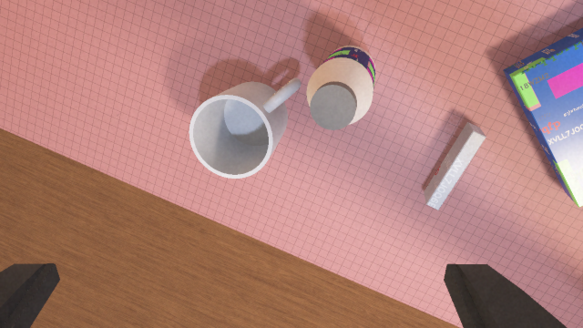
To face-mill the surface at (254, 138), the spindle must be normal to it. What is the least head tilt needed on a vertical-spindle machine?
0°
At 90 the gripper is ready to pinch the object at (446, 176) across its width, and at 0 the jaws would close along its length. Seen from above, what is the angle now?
66°
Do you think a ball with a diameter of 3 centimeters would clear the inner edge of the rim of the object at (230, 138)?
yes
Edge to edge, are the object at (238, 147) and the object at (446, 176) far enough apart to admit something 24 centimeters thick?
no
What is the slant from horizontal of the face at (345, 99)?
0°
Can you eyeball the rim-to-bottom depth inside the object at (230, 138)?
8 centimeters
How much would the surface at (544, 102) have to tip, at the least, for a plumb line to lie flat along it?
90°
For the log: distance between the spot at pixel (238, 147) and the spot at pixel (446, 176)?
20 centimeters
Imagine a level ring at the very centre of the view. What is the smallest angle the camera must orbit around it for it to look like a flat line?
67°
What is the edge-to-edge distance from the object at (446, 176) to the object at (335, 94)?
9 centimeters
